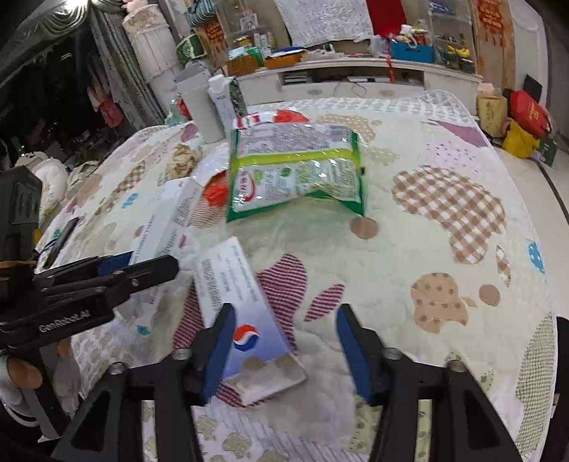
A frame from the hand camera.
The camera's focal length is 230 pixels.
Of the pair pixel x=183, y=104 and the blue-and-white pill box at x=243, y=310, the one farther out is pixel x=183, y=104.
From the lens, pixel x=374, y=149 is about 27.8 cm away.
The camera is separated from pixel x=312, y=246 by 19.5 cm.
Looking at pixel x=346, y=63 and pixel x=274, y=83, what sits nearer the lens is pixel x=346, y=63.
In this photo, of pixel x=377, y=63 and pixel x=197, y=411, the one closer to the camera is pixel x=197, y=411.
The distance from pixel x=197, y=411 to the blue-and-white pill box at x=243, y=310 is 8.4 cm.
